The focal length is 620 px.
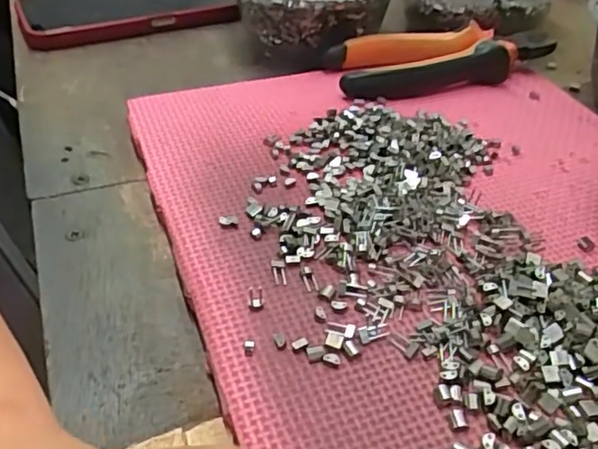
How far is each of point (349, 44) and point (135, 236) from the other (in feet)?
0.648

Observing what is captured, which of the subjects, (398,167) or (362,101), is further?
(362,101)

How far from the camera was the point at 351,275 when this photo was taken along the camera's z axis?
10.56 inches

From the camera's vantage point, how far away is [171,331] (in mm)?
263

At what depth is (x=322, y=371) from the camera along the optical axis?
23.5 cm

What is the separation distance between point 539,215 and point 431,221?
59mm

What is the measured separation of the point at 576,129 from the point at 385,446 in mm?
248

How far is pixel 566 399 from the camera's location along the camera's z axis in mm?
224

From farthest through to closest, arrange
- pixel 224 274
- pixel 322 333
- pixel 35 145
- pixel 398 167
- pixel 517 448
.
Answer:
pixel 35 145, pixel 398 167, pixel 224 274, pixel 322 333, pixel 517 448

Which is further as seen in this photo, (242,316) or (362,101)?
(362,101)

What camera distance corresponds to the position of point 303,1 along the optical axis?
400 millimetres

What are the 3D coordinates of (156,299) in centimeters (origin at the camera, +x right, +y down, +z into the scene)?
(-6.3, 3.3, 27.6)

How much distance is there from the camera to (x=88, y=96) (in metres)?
0.411

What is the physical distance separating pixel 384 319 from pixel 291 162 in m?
0.112

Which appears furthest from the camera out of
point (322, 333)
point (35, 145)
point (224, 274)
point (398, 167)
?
point (35, 145)

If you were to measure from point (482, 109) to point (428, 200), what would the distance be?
0.114 metres

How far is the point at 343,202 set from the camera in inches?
12.02

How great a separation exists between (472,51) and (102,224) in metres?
0.251

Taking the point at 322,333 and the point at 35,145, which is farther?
the point at 35,145

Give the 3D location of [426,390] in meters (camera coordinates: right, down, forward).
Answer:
(0.047, 0.061, 0.229)

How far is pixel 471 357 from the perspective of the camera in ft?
0.781

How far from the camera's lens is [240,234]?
28.8 centimetres

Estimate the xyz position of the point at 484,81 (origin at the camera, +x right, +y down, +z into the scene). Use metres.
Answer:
(0.121, -0.093, 0.405)
